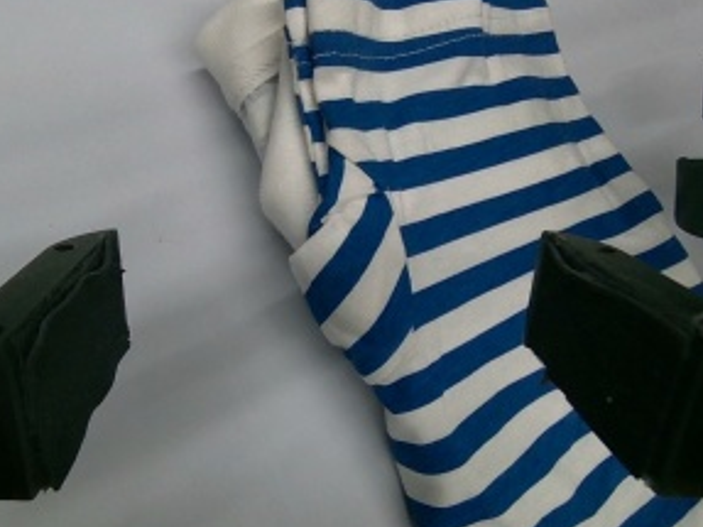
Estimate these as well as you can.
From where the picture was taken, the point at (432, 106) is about 6.6 in away.
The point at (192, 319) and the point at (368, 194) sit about 2.3 in from each other.
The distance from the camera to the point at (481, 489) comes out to 5.8 in.
